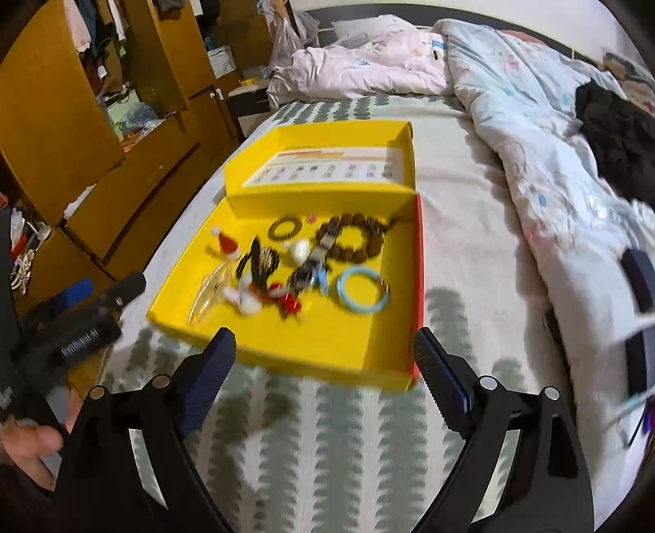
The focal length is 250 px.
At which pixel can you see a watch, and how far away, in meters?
[311, 267], 0.315 meters

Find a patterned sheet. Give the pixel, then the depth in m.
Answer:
(328, 431), 0.215 m

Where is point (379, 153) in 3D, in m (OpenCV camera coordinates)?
(0.110, -0.216, 0.459)

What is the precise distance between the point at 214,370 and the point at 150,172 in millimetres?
1107

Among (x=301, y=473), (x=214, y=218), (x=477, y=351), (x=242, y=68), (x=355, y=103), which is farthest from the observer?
(x=242, y=68)

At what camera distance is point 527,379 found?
0.197 metres

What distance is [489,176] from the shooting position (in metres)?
0.387

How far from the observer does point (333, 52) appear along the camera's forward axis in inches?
27.73

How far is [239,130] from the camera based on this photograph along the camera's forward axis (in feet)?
5.073

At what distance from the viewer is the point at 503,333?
238 mm

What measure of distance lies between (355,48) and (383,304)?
42.01 inches

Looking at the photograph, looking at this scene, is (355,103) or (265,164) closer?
(265,164)

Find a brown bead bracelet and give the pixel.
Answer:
[360, 246]

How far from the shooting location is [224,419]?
242mm

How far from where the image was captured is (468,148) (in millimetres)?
469

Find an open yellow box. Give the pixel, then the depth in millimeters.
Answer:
(360, 357), 248 millimeters

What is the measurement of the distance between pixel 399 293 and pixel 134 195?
102.9 cm

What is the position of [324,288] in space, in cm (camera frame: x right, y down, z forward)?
(0.1, 3.0, 30.7)

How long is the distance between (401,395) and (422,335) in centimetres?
15.6

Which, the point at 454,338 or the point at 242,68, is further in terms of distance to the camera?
the point at 242,68

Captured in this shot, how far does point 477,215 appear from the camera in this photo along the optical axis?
13.64 inches

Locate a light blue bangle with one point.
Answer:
[360,293]
